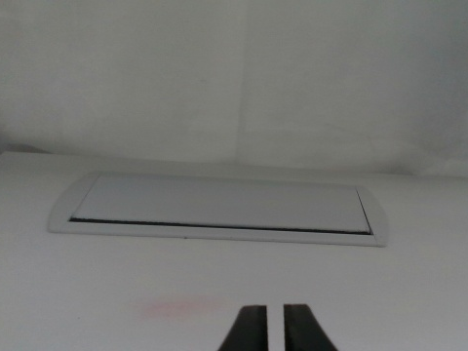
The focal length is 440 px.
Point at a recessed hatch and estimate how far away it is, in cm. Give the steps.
Location: (116, 204)
Opposite edges: (58, 201), (381, 214)
Size in the image = √((381 − 58)² + (214 − 201)²) = 323 px
True size ≈ 33.7 cm
Depth = focal length × true size ÷ size in the image = 440 × 33.7 ÷ 323 = 45.9 cm
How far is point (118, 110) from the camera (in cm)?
52.2
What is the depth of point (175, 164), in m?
0.550
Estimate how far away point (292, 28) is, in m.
0.473
